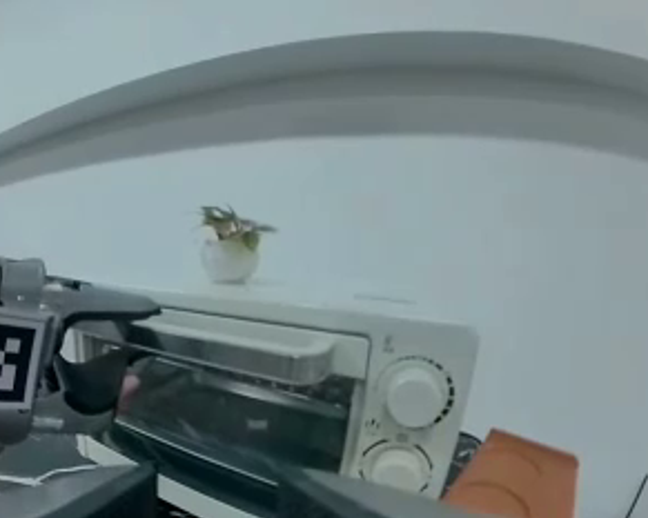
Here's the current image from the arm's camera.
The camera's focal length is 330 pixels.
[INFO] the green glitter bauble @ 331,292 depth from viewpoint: Not visible.
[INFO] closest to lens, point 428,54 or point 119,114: Point 428,54.
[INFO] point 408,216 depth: 78 cm.
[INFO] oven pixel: 283,376
